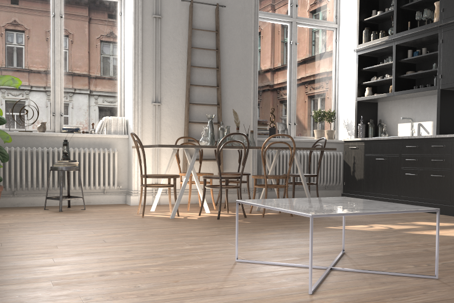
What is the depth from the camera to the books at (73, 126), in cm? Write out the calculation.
Edges: (63, 126), (82, 126)
Actual size across the line of sight ≈ 25.3 cm
Size in the image = 82 - 63 = 19 px
Focal length ≈ 510 px
Distance from the camera = focal length * actual size / size in the image = 510 * 25.3 / 19 = 679.1 cm
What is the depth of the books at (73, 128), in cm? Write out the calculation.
Edges: (62, 127), (82, 128)
Actual size across the line of sight ≈ 25.7 cm
Size in the image = sqrt((82 - 62)^2 + (128 - 127)^2) = 20 px
Distance from the camera = focal length * actual size / size in the image = 510 * 25.7 / 20 = 655.4 cm
